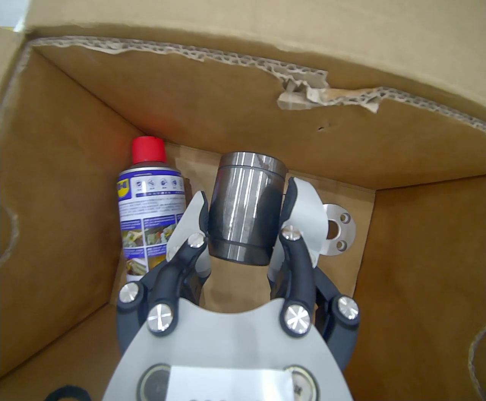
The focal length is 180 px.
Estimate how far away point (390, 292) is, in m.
0.159
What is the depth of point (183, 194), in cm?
19.3
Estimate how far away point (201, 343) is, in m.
0.054
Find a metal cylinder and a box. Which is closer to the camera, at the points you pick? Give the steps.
Metal cylinder: at (248, 185), depth ≈ 10.2 cm
Box: at (368, 99), depth ≈ 7.3 cm
Depths: 7.3 < 10.2
Answer: box
